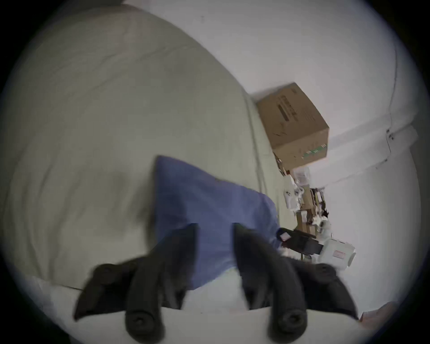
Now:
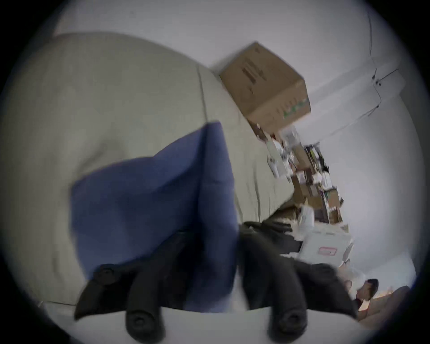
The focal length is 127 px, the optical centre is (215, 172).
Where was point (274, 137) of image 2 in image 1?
[289, 173]
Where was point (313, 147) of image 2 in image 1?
[318, 191]
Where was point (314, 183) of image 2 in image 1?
[313, 224]
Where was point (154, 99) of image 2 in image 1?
[226, 113]
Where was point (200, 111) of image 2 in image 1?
[249, 136]
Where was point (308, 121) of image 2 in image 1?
[319, 165]
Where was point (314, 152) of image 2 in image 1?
[318, 195]
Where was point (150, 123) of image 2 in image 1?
[226, 132]
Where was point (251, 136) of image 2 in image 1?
[276, 167]
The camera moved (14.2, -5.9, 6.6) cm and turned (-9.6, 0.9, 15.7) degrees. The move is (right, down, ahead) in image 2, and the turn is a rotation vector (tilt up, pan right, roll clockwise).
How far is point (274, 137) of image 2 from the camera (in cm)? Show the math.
Match in image 1: (289, 173)
Lens distortion: too large to triangulate
Depth by eye ≈ 116.8 cm
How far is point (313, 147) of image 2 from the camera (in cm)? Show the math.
Match in image 1: (318, 191)
Lens distortion: too large to triangulate
Depth by eye ≈ 232.0 cm
